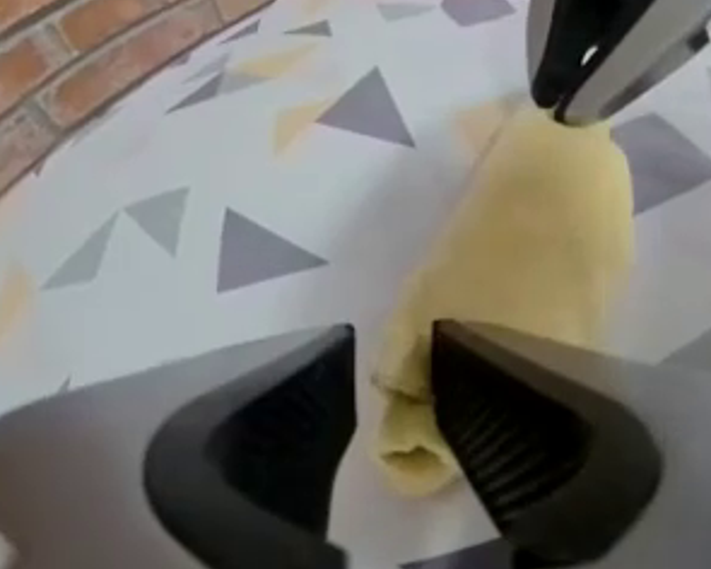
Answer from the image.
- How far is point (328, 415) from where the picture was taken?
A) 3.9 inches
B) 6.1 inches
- A) 3.9 inches
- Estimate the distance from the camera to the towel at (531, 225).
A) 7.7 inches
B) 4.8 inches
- B) 4.8 inches
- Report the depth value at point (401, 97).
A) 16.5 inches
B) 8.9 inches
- B) 8.9 inches
